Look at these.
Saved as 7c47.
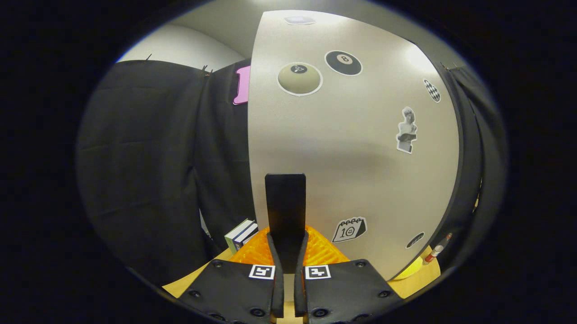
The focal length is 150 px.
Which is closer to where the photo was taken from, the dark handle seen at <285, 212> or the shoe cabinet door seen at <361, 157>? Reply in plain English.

Going with the dark handle.

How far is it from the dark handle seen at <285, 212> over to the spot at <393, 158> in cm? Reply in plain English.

They're about 15.2 centimetres apart.

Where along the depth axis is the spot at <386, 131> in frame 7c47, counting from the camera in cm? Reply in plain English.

Looks like 15.3 centimetres.

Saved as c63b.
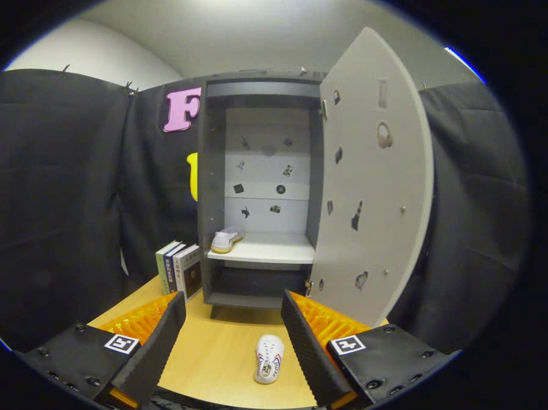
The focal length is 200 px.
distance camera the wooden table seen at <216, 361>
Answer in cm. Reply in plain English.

It's roughly 37.3 centimetres from the lens.

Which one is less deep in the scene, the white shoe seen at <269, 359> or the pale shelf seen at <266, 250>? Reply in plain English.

The white shoe is nearer the lens.

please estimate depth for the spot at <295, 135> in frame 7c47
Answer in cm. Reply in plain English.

Roughly 15.2 centimetres.

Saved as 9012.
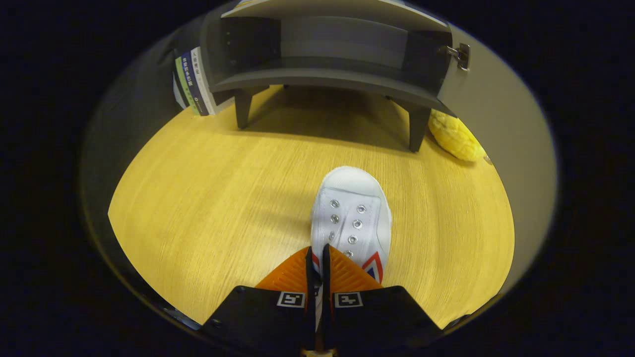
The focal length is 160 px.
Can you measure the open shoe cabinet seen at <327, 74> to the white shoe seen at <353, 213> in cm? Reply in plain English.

That's roughly 20.0 centimetres.

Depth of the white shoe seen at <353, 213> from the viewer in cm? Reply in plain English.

It's about 14.4 centimetres away.

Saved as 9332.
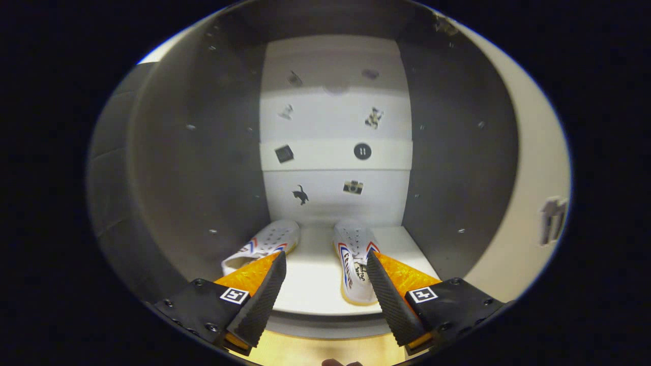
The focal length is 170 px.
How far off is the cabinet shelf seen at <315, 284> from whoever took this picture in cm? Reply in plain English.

It's 22.6 centimetres away.

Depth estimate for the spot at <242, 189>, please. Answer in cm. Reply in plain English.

Looks like 30.0 centimetres.

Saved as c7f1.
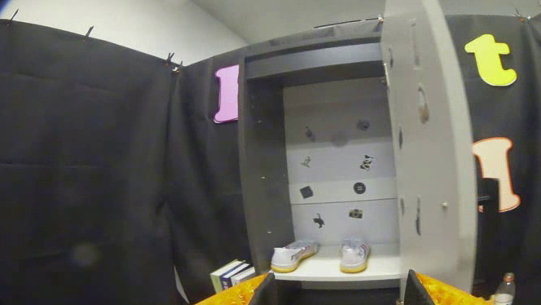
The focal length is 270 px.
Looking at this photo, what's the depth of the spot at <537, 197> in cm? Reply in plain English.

Looks like 59.4 centimetres.

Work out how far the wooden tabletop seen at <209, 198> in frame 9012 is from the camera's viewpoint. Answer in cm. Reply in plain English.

About 19.4 centimetres.

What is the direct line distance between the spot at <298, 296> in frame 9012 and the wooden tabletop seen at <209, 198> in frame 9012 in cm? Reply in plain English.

I get 20.3 centimetres.

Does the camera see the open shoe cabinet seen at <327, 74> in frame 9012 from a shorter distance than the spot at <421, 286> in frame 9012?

no

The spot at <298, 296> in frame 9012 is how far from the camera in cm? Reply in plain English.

Around 6.5 centimetres.

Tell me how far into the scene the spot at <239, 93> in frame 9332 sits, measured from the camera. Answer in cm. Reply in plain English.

The spot at <239, 93> in frame 9332 sits about 24.7 centimetres away.

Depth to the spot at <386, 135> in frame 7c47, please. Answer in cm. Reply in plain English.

The camera is 15.4 centimetres from the spot at <386, 135> in frame 7c47.

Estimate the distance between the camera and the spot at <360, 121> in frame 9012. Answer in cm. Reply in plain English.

Roughly 30.4 centimetres.

